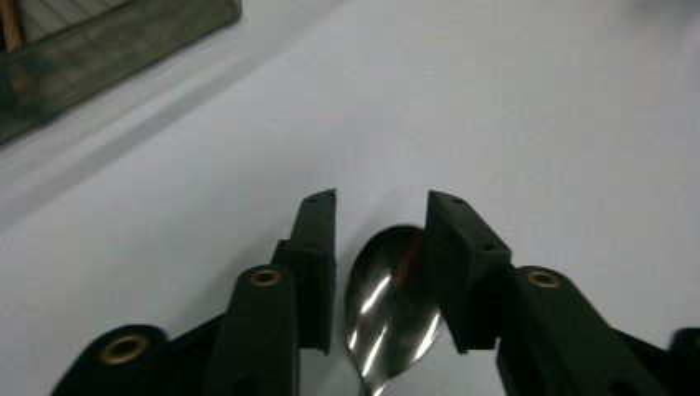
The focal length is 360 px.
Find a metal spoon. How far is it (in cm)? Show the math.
Location: (389, 319)
Opposite edges: (374, 237), (403, 370)
Span in pixels = sqrt((403 - 374)**2 + (370 - 237)**2) = 136 px
Real span ~ 4.2 cm
Depth = focal length * real span / span in pixels = 360 * 4.2 / 136 = 11.1 cm
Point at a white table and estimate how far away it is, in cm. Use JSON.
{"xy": [536, 100], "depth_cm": 19.4}
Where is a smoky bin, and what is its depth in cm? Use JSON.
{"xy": [101, 61], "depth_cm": 14.7}
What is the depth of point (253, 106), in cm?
16.7
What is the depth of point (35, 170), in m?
0.139
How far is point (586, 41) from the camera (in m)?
0.225
